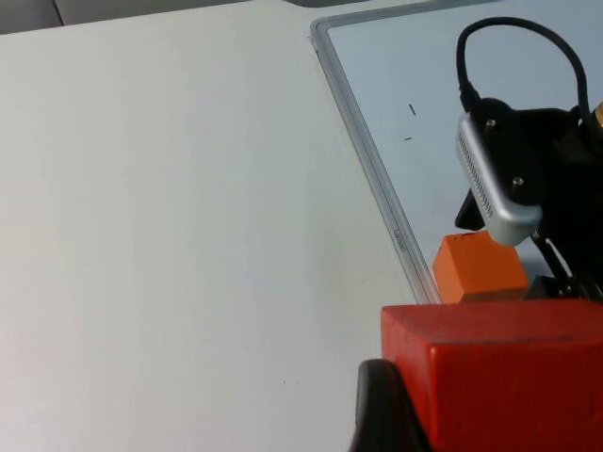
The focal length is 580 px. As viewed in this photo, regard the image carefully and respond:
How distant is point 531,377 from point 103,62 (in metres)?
0.604

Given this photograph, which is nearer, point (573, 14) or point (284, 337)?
point (284, 337)

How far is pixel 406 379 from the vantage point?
0.346ft

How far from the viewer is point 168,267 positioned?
478mm

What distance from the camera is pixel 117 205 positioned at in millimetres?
510

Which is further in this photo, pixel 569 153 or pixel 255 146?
pixel 255 146

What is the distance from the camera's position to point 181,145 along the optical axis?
1.799 feet

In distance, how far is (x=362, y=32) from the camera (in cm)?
63.2

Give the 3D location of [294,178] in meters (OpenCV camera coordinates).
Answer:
(-0.009, -0.053, 0.530)

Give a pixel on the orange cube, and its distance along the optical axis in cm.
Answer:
[479,267], 42.0 cm

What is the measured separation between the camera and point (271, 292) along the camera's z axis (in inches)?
18.40

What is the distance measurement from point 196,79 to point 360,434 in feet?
1.834

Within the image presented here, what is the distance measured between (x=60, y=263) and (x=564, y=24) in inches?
22.74

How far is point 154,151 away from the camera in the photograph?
54.3 cm

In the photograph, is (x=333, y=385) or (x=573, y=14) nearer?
(x=333, y=385)

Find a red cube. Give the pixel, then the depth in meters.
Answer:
[509, 378], 0.093 meters

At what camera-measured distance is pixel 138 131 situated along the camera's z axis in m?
0.556

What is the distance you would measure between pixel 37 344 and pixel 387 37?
0.456 m

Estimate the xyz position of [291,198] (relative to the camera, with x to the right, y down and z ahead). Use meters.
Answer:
(-0.012, -0.034, 0.518)
